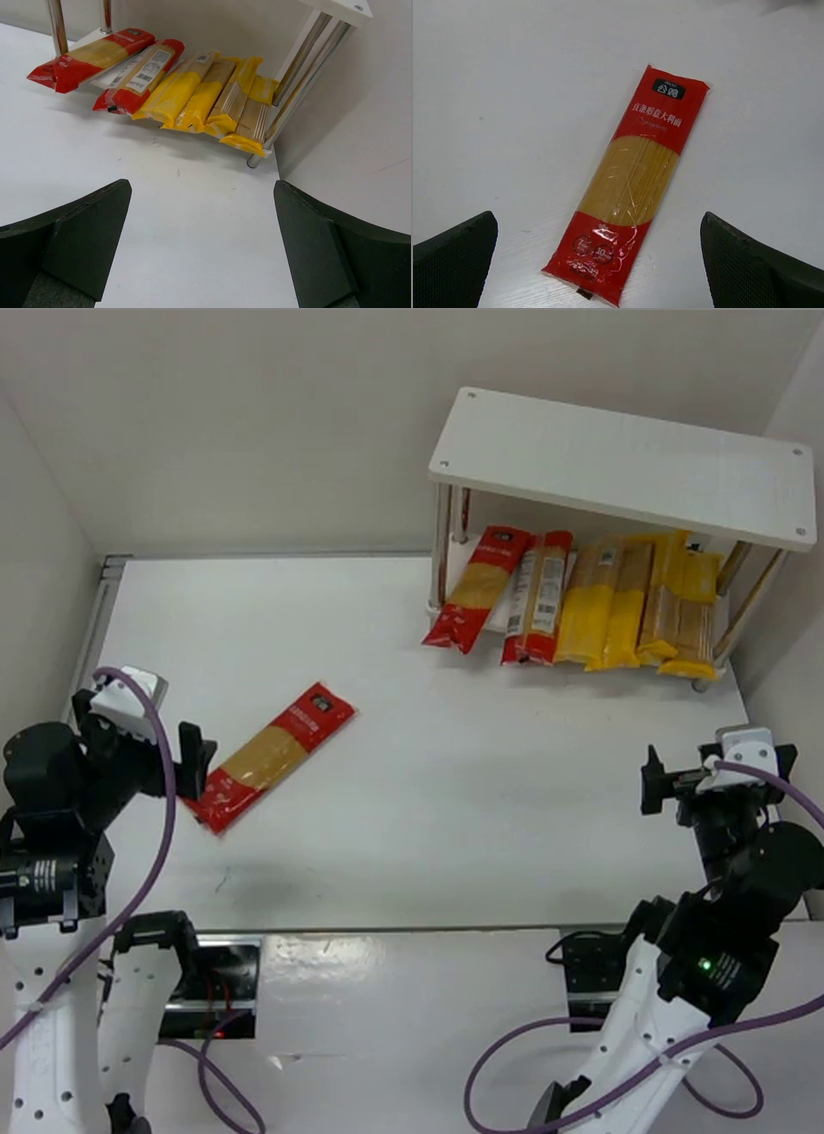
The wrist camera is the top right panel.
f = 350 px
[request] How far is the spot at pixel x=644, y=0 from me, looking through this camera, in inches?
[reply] The spot at pixel x=644, y=0 has a depth from the camera of 21.2 in.
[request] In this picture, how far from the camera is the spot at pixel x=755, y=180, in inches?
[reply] Measured from the camera, the spot at pixel x=755, y=180 is 16.4 in away.
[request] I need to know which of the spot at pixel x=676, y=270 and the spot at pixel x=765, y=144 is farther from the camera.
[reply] When the spot at pixel x=676, y=270 and the spot at pixel x=765, y=144 are compared by camera distance, the farther is the spot at pixel x=765, y=144.
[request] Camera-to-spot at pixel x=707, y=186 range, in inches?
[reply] From the lens, the spot at pixel x=707, y=186 is about 16.4 in away.
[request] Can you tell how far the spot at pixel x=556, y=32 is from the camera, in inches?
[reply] Seen from the camera, the spot at pixel x=556, y=32 lies at a depth of 20.5 in.
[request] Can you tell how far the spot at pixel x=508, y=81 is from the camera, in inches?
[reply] The spot at pixel x=508, y=81 is at a depth of 19.3 in.
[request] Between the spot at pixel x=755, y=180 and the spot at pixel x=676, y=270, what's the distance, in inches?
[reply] As the crow flies, the spot at pixel x=755, y=180 to the spot at pixel x=676, y=270 is 5.7 in.
